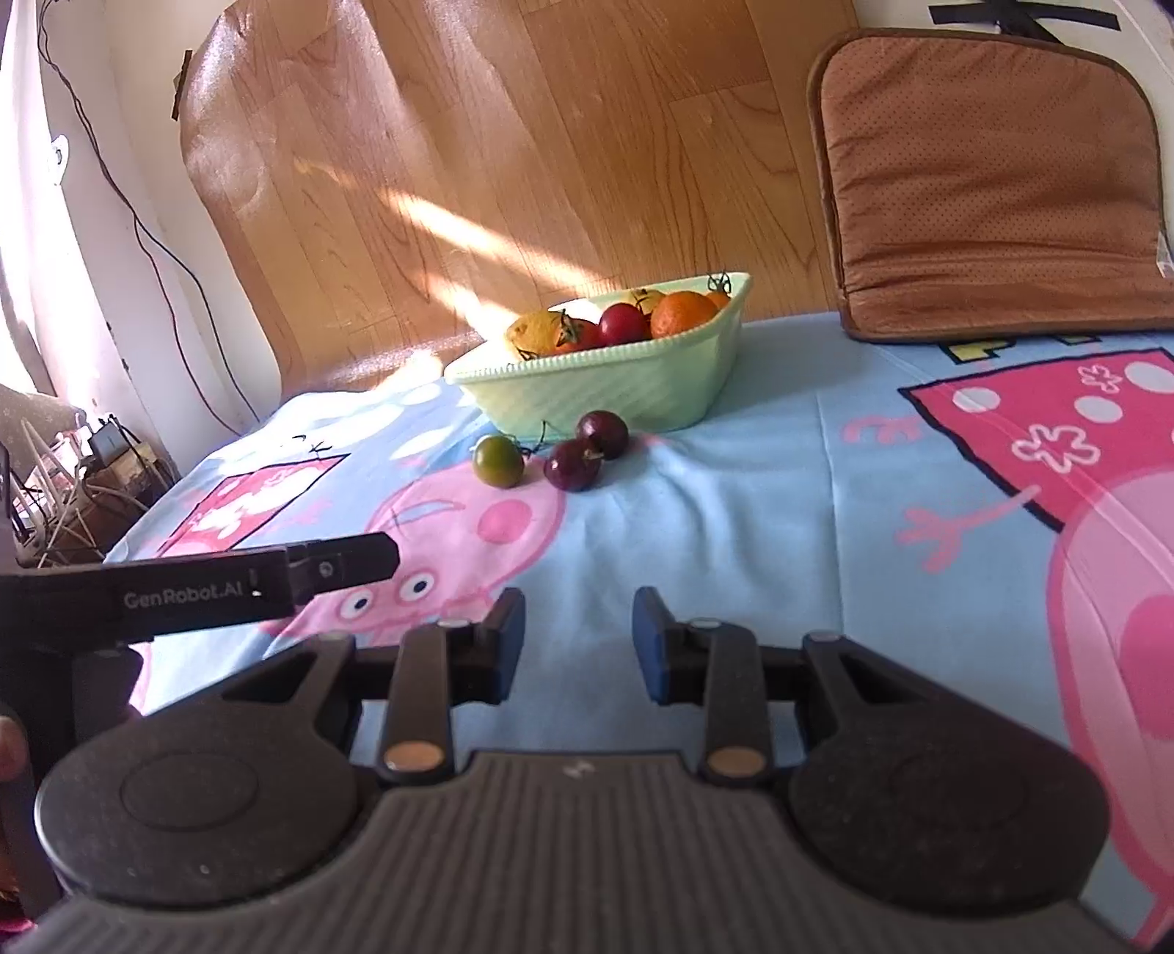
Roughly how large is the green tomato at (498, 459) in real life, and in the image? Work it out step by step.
Actual span ≈ 2.8 cm
Endpoints: (498, 434), (498, 488)
Apparent span = 488 − 434 = 54 px
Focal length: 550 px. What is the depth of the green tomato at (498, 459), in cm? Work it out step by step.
Distance from the camera = focal length × actual span ÷ apparent span = 550 × 2.8 ÷ 54 = 28.5 cm
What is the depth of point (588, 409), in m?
0.30
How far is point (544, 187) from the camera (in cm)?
45.0
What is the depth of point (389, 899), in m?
0.04
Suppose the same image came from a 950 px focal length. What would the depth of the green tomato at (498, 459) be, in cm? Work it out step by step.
Distance from the camera = focal length × actual span ÷ apparent span = 950 × 2.8 ÷ 54 = 49.3 cm
